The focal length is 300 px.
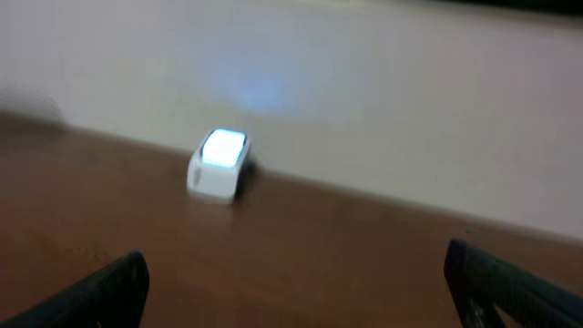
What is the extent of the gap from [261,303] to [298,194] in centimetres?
27.1

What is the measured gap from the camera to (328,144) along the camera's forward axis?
0.604 metres

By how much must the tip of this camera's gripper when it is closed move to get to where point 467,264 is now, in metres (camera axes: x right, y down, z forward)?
(0.048, -0.007, -0.016)

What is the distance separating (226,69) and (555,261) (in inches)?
27.11

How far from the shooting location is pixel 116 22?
2.025 ft

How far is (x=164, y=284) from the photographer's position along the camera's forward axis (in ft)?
1.085

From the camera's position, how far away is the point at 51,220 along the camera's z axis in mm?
399

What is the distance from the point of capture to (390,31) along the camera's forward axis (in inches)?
20.37

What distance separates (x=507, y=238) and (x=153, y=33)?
801mm

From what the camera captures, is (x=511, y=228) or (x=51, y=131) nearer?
(x=511, y=228)

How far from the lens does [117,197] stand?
0.474 m

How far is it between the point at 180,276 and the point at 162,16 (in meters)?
0.510

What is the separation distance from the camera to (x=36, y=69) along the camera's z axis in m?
0.700

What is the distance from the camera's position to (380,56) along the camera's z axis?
1.749 ft

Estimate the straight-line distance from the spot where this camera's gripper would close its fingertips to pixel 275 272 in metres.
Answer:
0.300

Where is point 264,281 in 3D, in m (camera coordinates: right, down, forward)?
(-0.030, 0.144, 0.360)

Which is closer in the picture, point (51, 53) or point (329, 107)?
point (329, 107)

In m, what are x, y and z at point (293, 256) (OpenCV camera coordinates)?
(0.007, 0.130, 0.410)

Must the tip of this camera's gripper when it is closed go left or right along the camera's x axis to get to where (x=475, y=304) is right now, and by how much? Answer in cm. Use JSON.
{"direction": "right", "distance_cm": 5.1}

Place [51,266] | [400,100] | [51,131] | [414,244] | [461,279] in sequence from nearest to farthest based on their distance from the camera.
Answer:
[461,279], [51,266], [414,244], [400,100], [51,131]

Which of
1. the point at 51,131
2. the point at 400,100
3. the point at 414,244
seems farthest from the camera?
the point at 51,131

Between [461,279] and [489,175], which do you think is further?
[489,175]

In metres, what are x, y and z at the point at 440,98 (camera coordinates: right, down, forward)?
(0.276, -0.116, 0.535)

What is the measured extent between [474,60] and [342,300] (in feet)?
1.484

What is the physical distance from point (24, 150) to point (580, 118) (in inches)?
39.86

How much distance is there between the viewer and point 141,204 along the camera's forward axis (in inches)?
18.32

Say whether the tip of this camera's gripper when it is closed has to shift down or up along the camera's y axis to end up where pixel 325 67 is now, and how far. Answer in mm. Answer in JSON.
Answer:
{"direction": "up", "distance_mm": 214}
